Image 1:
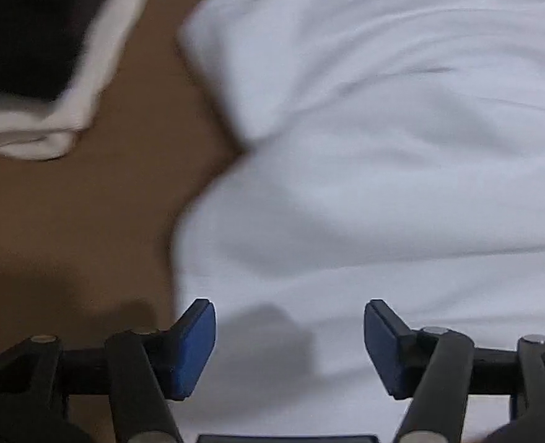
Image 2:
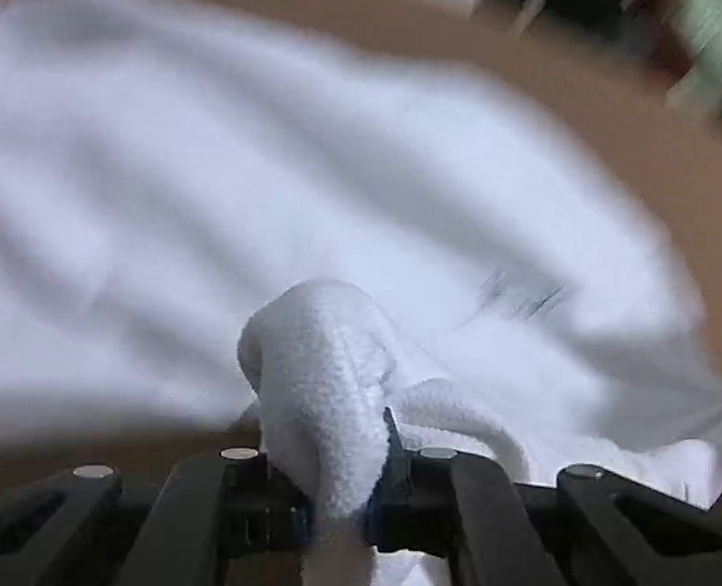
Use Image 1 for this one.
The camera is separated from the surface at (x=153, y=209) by 257 mm.
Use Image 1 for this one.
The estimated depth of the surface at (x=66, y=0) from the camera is 269 mm.
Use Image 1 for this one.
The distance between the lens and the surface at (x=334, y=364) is 202 mm.
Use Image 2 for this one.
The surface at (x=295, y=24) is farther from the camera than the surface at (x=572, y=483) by 480 mm.
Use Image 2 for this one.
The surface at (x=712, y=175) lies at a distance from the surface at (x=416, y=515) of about 754 mm.
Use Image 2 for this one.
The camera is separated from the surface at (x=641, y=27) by 1048 mm.
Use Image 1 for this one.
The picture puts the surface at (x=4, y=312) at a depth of 236 mm.
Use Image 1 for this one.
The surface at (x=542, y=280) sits 206 mm from the camera.
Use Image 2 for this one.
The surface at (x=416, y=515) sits 103 mm from the camera.
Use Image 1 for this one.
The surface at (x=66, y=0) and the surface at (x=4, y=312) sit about 207 mm from each other.
